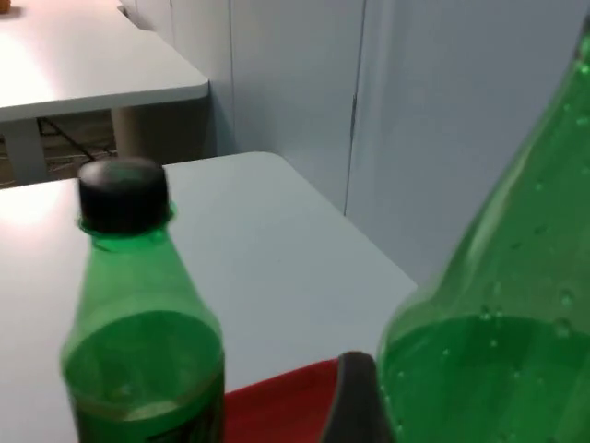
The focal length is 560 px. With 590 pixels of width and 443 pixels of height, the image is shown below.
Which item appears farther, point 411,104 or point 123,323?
point 411,104

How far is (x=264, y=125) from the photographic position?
2.722ft

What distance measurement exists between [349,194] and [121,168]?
46.0 cm

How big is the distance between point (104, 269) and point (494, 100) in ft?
1.040

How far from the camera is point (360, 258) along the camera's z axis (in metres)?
0.574

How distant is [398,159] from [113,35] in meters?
1.029

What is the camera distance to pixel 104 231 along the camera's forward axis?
0.180 meters

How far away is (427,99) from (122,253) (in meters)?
0.356

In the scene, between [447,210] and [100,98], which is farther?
[100,98]

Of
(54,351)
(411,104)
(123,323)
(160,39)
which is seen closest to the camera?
(123,323)

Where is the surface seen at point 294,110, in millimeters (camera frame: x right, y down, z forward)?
(1, -164, 722)

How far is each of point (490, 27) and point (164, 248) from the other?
0.309 metres

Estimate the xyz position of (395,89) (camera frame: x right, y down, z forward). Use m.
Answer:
(0.092, -0.135, 0.512)

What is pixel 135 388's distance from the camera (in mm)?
203

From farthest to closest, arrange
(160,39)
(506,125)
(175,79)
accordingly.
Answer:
(160,39) > (175,79) > (506,125)

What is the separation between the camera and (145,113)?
1.668 meters

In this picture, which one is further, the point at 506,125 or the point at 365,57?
the point at 365,57

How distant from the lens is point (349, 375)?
0.333 ft

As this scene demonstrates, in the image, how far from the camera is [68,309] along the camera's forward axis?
0.489m

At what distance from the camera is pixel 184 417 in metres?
0.214

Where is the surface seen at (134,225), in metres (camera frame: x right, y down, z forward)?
(-0.051, -0.004, 0.180)

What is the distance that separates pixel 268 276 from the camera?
54.2cm

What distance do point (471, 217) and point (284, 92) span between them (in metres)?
0.372
